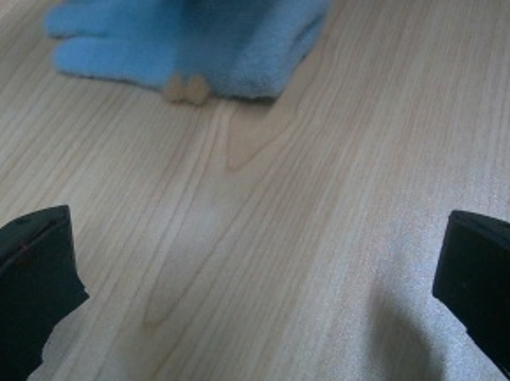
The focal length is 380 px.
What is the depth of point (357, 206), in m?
0.12
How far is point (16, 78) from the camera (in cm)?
17.0
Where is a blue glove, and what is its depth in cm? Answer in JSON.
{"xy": [240, 43], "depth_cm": 14.0}
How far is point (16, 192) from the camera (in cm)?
13.9
